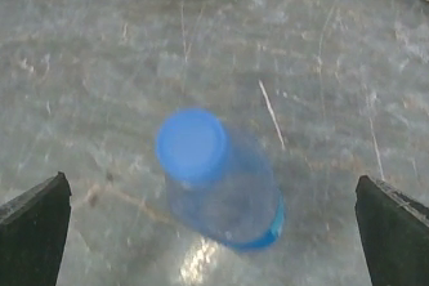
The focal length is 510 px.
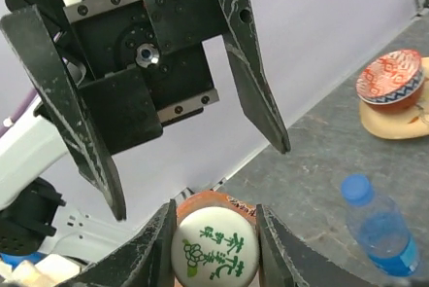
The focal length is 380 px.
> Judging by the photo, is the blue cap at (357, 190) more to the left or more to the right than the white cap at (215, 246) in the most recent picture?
right
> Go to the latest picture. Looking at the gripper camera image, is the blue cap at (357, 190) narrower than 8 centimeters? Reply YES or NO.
YES
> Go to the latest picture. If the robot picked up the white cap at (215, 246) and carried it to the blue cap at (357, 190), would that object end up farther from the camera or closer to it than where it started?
farther
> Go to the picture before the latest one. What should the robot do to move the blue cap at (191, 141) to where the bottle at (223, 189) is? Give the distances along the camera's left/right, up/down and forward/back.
right 1.4 centimeters, down 2.4 centimeters, forward 1.9 centimeters
